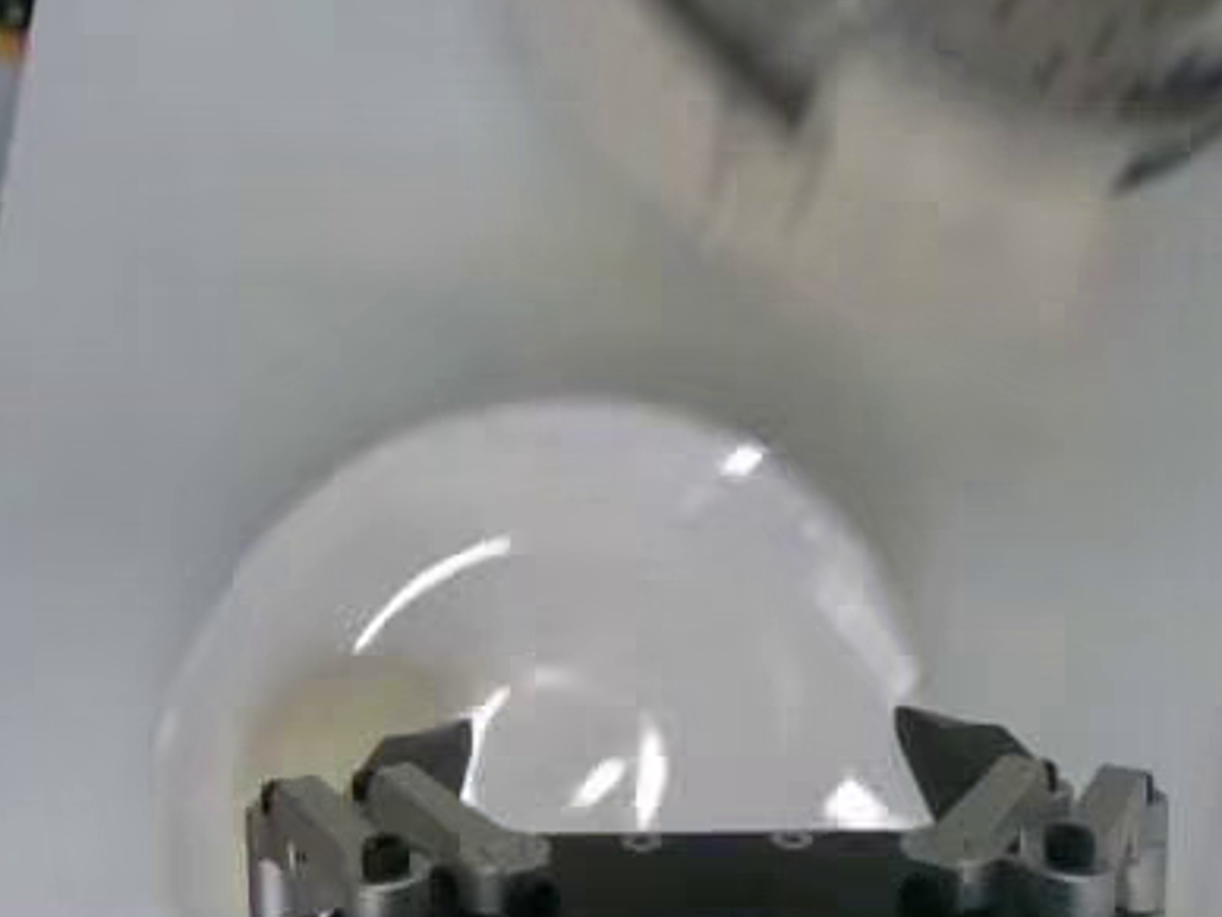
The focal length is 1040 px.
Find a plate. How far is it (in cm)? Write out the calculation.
Location: (568, 575)
Opposite edges: (158, 813), (867, 552)
Size in pixels = sqrt((867 - 158)**2 + (813 - 552)**2) = 756 px
Real size ~ 29.5 cm
Distance from the camera = focal length * real size / size in pixels = 1040 * 29.5 / 756 = 40.6 cm
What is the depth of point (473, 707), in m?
0.419
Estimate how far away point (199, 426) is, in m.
0.392
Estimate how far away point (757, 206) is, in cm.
30.0
